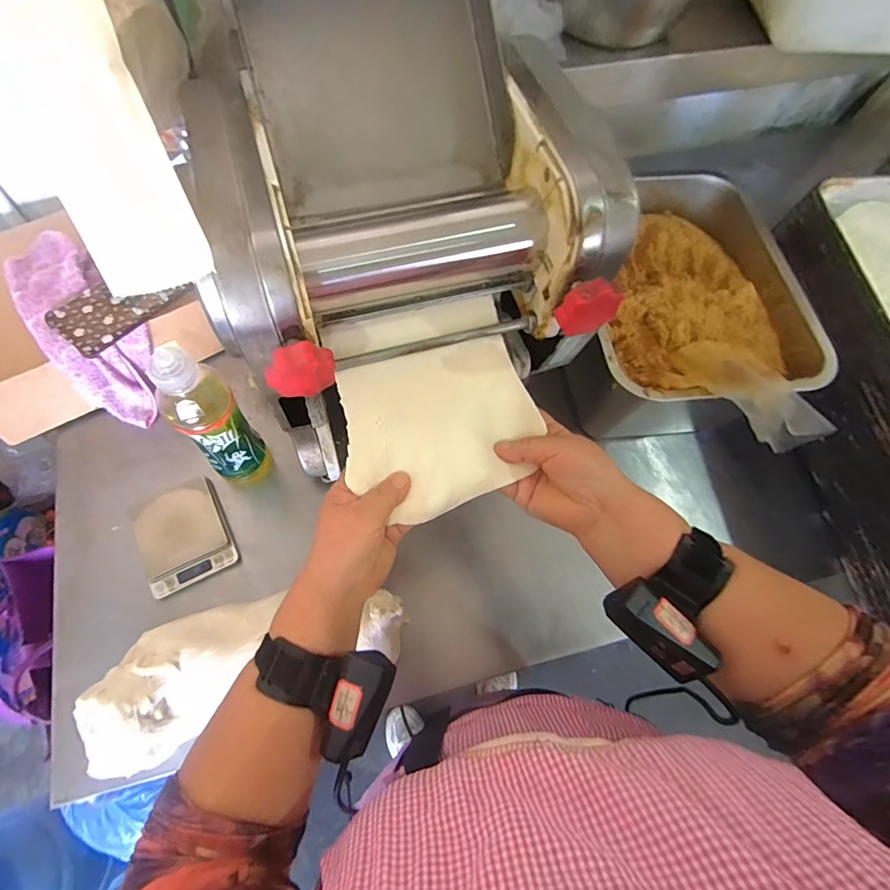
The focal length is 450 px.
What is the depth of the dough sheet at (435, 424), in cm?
37.5
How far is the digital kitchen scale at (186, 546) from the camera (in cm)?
55.1
